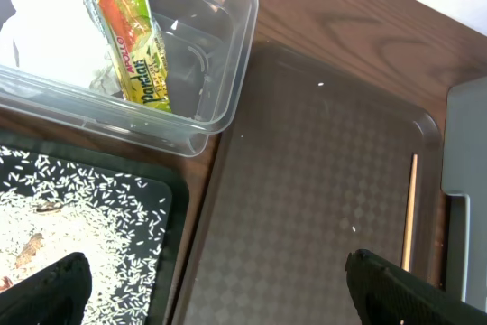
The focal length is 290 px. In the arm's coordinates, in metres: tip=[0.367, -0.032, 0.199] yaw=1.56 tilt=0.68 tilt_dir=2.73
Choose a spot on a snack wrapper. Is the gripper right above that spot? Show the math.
Snack wrapper: pixel (133, 50)
Going straight down, the gripper lands at: (153, 227)
Error right in the image ≈ -0.029 m
Error up in the image ≈ 0.163 m
Image right, in the arm's axes = (cos(yaw), sin(yaw)) = (cos(1.56), sin(1.56)) = (0.011, 1.000)
Image up, in the arm's axes = (-sin(yaw), cos(yaw)) = (-1.000, 0.011)
Move = error right · image right + error up · image up = -0.029 · (0.011, 1.000) + 0.163 · (-1.000, 0.011) = (-0.163, -0.027) m
Target = tip + move = (0.367, -0.032) + (-0.163, -0.027) = (0.204, -0.059) m
Distance to move = √((-0.163)² + (-0.027)²) = 0.165 m
Lined up (within 0.02 m)? 0.165 ≥ 0.02, so no
